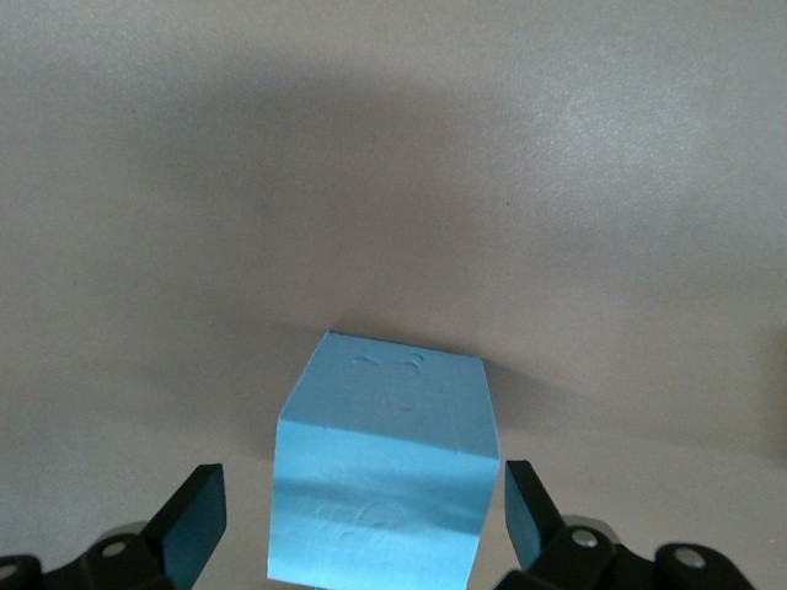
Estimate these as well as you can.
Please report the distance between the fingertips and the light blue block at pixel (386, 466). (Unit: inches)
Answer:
1.6
